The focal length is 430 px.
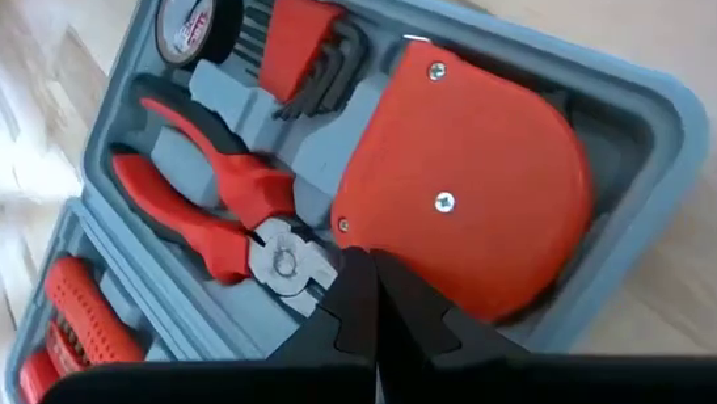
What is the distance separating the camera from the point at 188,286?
0.149 metres

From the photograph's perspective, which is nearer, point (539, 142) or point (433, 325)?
point (433, 325)

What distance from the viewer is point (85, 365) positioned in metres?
0.180

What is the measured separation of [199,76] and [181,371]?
0.148 m

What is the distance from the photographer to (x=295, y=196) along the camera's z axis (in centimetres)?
13.6

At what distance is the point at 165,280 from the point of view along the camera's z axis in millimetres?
152

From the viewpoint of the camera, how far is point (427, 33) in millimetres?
115

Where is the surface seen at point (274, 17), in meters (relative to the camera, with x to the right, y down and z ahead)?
(-0.029, -0.063, 0.144)

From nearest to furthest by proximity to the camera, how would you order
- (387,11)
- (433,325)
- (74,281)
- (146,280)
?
(433,325), (387,11), (146,280), (74,281)

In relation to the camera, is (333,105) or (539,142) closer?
(539,142)

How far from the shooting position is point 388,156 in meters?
0.111

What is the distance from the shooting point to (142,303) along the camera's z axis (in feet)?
0.522

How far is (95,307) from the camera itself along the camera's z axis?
182 mm

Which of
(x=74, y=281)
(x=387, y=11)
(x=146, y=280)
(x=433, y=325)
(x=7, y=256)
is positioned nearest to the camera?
(x=433, y=325)

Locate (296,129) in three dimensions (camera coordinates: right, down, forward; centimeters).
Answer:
(-2.1, -2.4, 14.2)

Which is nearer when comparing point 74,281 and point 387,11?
point 387,11

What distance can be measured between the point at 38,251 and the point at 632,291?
299mm

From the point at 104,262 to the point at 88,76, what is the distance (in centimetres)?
11.3

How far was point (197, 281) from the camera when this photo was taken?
0.150 meters

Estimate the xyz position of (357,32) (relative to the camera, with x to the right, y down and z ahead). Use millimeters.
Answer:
(-1, -52, 130)

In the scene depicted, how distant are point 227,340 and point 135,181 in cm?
7.9

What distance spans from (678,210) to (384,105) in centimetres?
7.1

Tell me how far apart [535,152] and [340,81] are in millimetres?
64
